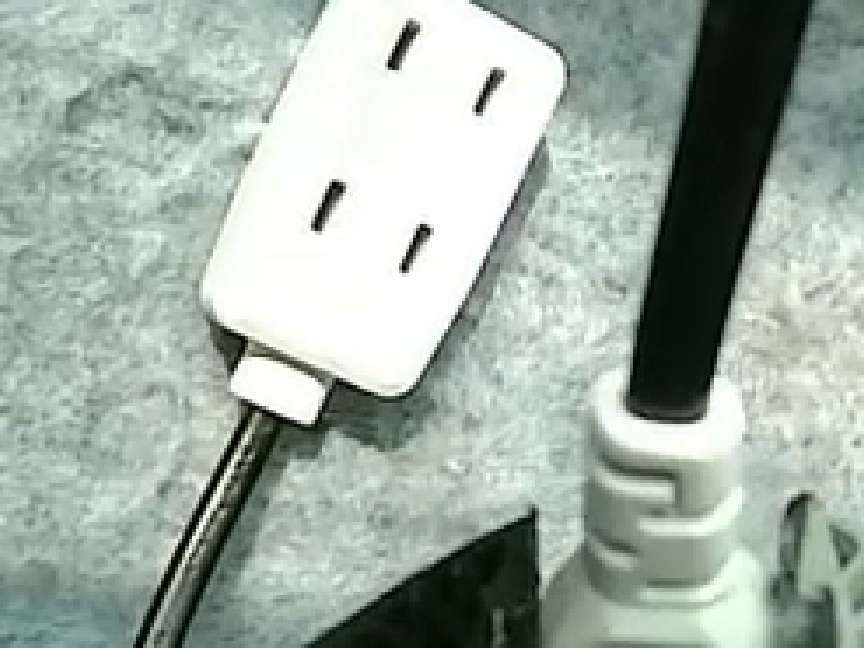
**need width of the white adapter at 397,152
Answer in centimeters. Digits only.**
3.1

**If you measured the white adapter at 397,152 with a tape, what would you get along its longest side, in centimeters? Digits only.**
5.6

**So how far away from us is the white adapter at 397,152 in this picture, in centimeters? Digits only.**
19.6

